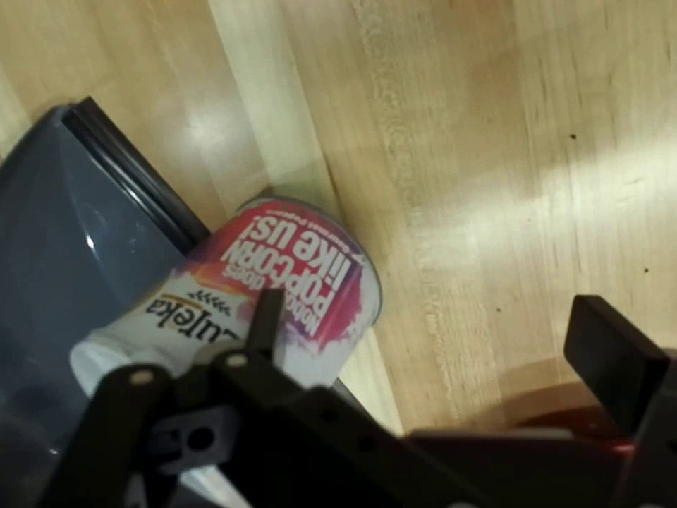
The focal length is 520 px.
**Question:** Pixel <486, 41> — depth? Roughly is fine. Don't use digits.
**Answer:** one hundred seventy-nine millimetres

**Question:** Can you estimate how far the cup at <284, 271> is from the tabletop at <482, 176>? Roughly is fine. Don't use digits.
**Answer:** eighty-six millimetres

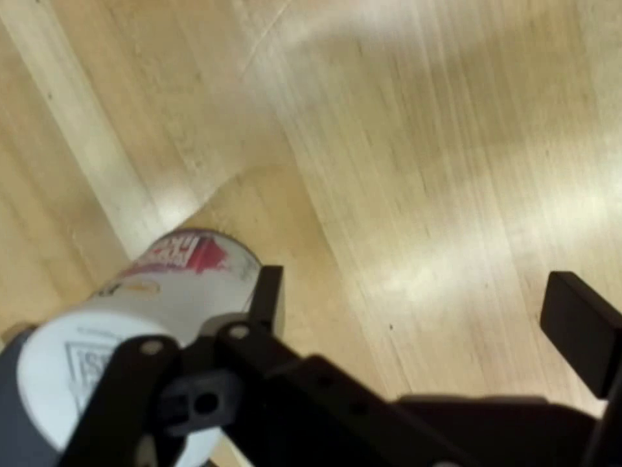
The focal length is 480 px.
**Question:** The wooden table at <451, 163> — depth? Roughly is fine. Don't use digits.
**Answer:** two hundred twelve millimetres

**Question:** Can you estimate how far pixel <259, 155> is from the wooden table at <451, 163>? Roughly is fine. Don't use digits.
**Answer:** eighty-nine millimetres

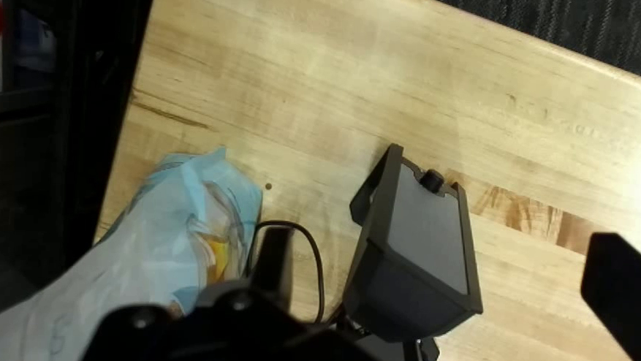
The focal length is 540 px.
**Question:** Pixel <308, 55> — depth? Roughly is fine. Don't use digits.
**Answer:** three hundred ninety-one millimetres

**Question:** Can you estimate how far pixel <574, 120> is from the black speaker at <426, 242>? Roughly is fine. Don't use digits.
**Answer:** one hundred eighty millimetres

